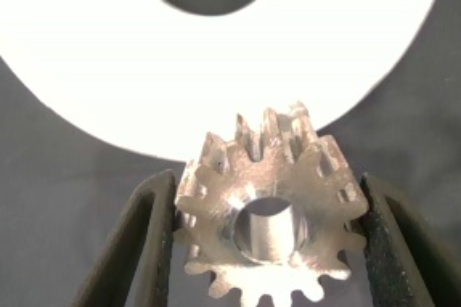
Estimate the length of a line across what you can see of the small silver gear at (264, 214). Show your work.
Real span ~ 3.8 cm
Endpoints: (189, 252), (350, 172)
Apparent span = sqrt((350 - 189)**2 + (252 - 172)**2) = 180 px
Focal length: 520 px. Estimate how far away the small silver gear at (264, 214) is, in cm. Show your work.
Distance = focal length * real span / apparent span = 520 * 3.8 / 180 = 11.0 cm
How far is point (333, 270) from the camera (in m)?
0.115
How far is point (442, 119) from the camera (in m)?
0.179
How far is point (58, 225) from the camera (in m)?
0.186
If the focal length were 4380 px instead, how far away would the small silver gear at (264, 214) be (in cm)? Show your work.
Distance = focal length * real span / apparent span = 4380 * 3.8 / 180 = 92.5 cm
